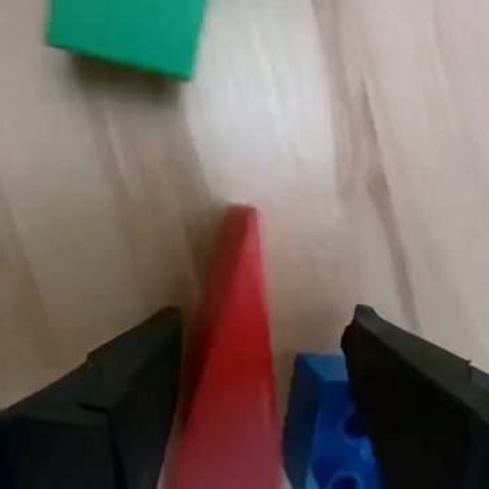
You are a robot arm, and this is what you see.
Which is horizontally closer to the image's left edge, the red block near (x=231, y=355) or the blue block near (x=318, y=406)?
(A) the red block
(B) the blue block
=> (A) the red block
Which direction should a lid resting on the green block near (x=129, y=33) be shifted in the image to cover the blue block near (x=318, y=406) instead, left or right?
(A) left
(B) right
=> (B) right
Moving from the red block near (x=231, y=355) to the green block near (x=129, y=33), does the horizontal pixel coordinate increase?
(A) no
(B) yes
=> (A) no
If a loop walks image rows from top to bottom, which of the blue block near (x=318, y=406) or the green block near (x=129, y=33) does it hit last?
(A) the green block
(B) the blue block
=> (B) the blue block
